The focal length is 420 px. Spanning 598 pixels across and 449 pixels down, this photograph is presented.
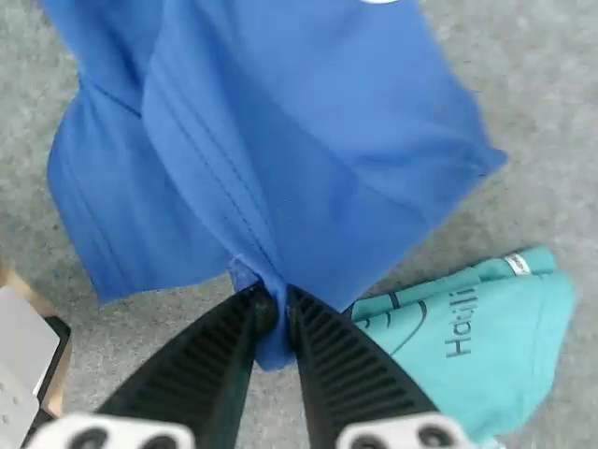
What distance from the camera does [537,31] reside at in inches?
10.16

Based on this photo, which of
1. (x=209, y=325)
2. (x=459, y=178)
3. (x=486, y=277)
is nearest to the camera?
(x=209, y=325)

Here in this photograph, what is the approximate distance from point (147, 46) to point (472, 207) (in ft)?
0.725

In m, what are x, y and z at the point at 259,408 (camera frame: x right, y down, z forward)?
(-0.035, 0.131, 0.303)

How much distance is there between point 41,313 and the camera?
242 mm

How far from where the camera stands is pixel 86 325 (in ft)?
0.822

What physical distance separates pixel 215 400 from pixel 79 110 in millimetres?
182

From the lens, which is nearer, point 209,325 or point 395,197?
point 209,325

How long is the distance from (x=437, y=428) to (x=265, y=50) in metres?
0.182

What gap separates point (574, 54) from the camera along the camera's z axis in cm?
26.9

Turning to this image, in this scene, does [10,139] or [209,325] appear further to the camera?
[10,139]

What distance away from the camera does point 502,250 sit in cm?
30.8

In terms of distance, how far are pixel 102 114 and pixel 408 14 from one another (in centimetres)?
16.5

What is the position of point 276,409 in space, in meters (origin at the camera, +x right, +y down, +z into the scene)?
(-0.024, 0.134, 0.307)

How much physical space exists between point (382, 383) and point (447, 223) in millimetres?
216

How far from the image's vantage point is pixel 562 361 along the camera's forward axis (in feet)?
1.189

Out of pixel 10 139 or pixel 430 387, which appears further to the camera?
pixel 430 387

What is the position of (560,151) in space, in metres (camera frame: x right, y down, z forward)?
(0.173, -0.051, 0.291)

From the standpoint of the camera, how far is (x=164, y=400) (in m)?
0.082

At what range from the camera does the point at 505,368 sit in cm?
31.8

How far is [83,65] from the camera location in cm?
20.0

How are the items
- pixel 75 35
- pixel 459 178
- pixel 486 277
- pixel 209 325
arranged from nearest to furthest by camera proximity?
pixel 209 325 < pixel 75 35 < pixel 459 178 < pixel 486 277

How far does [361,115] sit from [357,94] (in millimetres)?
11
